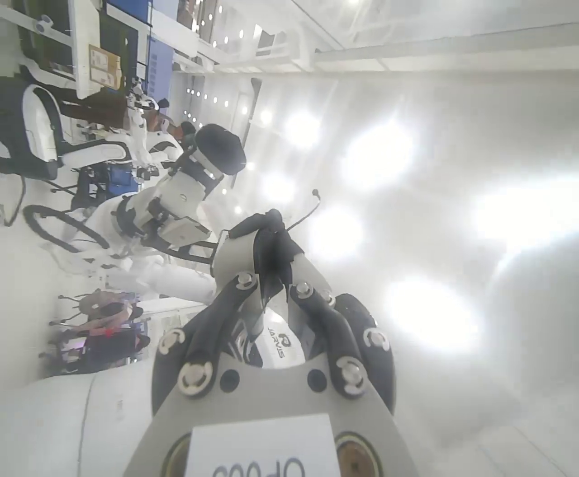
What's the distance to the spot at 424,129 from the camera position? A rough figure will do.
Somewhere near 345 cm.
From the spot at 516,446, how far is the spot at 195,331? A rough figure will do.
I get 562 cm.
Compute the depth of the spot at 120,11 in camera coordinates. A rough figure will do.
It's about 415 cm away.
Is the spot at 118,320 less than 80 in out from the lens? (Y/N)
N
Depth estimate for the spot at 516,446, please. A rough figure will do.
Depth: 303 cm.
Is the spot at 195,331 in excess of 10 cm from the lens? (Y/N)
N
